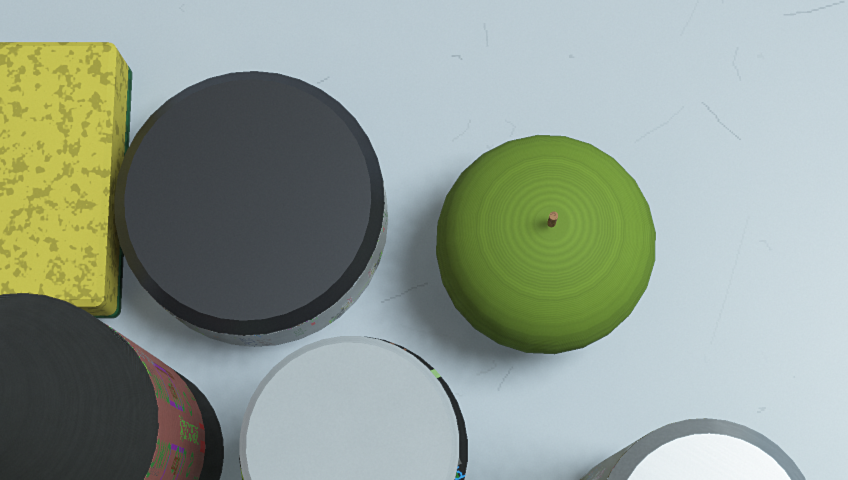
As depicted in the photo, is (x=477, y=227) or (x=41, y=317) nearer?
(x=41, y=317)

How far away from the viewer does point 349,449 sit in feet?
1.290

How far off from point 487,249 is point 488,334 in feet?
0.107

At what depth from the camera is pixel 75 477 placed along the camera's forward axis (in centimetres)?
35.0

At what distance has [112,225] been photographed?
499 millimetres

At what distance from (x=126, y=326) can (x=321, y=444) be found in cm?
14.1

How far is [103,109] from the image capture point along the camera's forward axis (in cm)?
49.8

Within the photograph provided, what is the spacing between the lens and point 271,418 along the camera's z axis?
1.296 ft

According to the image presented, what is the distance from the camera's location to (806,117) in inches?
20.59

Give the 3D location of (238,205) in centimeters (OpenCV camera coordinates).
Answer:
(-5.8, -1.1, 48.4)

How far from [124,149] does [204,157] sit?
0.146ft

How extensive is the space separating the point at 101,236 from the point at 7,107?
0.053 meters

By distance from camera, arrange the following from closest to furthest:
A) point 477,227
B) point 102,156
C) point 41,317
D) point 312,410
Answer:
point 41,317 → point 312,410 → point 477,227 → point 102,156

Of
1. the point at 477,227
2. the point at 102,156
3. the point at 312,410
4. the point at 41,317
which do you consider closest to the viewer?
the point at 41,317

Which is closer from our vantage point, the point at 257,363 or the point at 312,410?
the point at 312,410

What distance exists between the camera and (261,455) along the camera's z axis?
393 millimetres

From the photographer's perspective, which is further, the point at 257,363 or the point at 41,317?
the point at 257,363

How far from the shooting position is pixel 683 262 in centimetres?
51.4

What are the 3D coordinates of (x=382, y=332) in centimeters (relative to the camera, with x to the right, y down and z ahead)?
(-1.4, 3.0, 51.1)

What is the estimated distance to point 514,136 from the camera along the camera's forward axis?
0.523 m

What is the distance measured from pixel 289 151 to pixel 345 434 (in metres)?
0.123

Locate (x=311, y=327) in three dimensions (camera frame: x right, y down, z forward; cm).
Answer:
(-3.6, 2.8, 49.5)

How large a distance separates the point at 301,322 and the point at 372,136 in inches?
3.04
